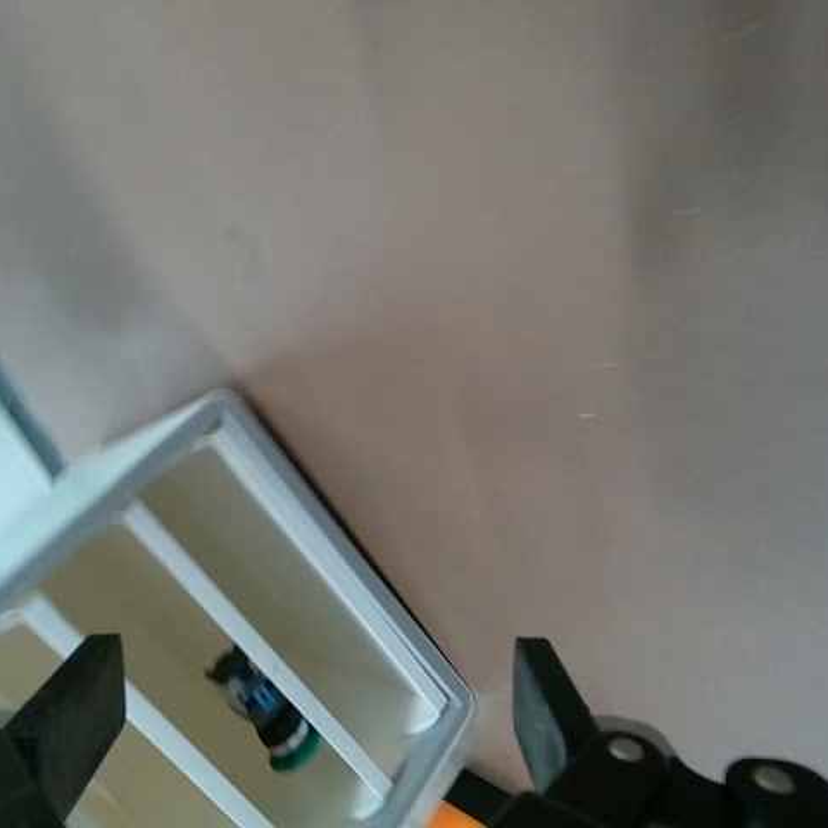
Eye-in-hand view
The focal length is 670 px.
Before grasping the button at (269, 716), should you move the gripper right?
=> No.
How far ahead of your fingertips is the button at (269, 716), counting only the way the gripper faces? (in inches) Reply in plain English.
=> Ignoring sideways offset, the button at (269, 716) is ahead of the fingertips along the approach axis by 9.0 in.
